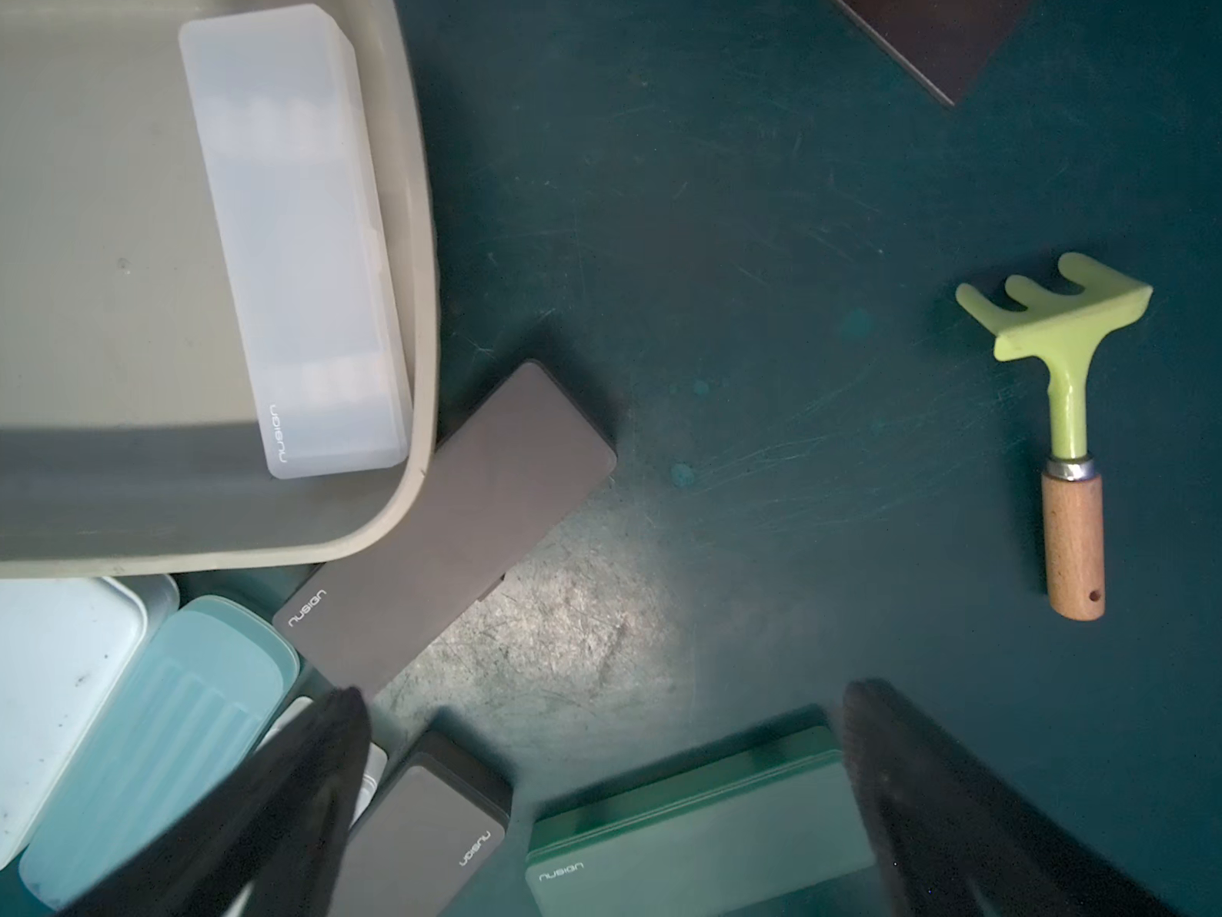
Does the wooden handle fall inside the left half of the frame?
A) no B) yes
A

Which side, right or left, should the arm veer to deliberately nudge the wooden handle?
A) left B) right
B

